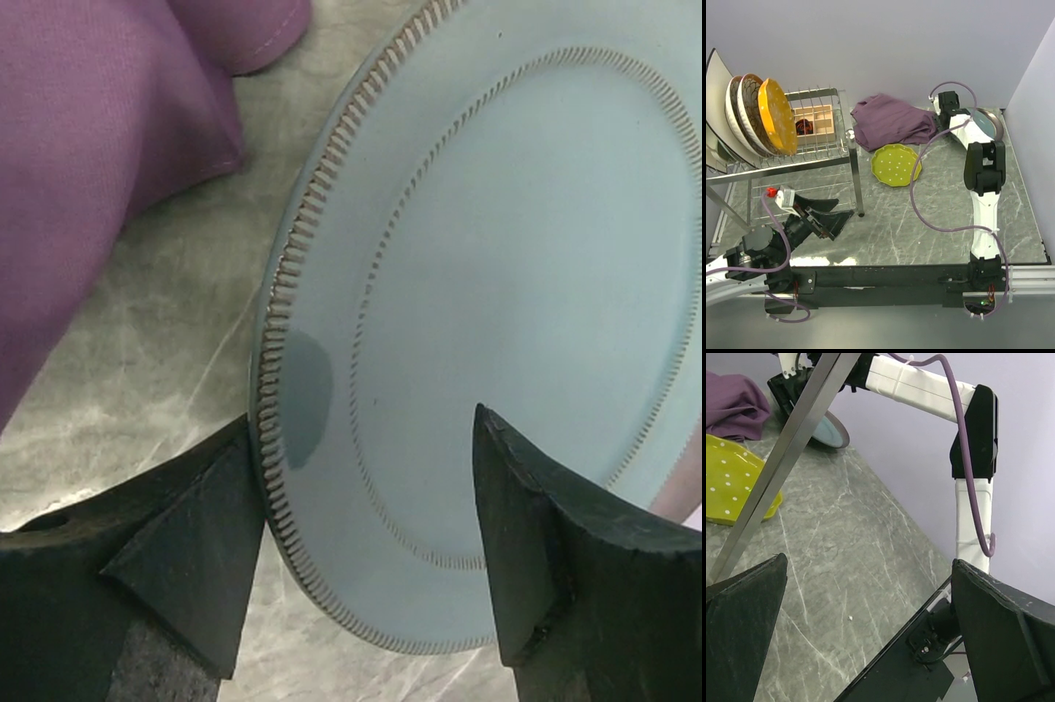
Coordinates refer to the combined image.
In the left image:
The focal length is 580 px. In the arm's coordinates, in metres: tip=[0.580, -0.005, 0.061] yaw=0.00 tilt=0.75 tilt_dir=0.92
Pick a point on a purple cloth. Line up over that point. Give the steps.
Purple cloth: pixel (46, 190)
Spot straight below the gripper: (369, 417)
Gap right in the image: about -0.064 m
Gap up in the image: about 0.059 m
Image right, in the arm's axes = (cos(yaw), sin(yaw)) = (cos(0.00), sin(0.00)) = (1.000, 0.000)
Image up, in the arm's axes = (-sin(yaw), cos(yaw)) = (0.000, 1.000)
Move = gap right * image right + gap up * image up = -0.064 * (1.000, 0.000) + 0.059 * (0.000, 1.000) = (-0.064, 0.059) m
New position = tip + move = (0.580, -0.005) + (-0.064, 0.059) = (0.516, 0.054) m
Distance to move = sqrt((-0.064)^2 + 0.059^2) = 0.087 m
Lined up to begin with (within 0.02 m)? 0.087 >= 0.02, so no
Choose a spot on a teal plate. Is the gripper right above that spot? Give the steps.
Teal plate: pixel (528, 263)
Spot straight below the gripper: (369, 417)
Gap right in the image: about 0.065 m
Gap up in the image: about 0.032 m
Image right, in the arm's axes = (cos(yaw), sin(yaw)) = (cos(0.00), sin(0.00)) = (1.000, 0.000)
Image up, in the arm's axes = (-sin(yaw), cos(yaw)) = (0.000, 1.000)
Move = gap right * image right + gap up * image up = 0.065 * (1.000, 0.000) + 0.032 * (0.000, 1.000) = (0.065, 0.032) m
New position = tip + move = (0.580, -0.005) + (0.065, 0.032) = (0.645, 0.027) m
Distance to move = sqrt(0.065^2 + 0.032^2) = 0.072 m
Lined up (within 0.02 m)? 0.072 >= 0.02, so no
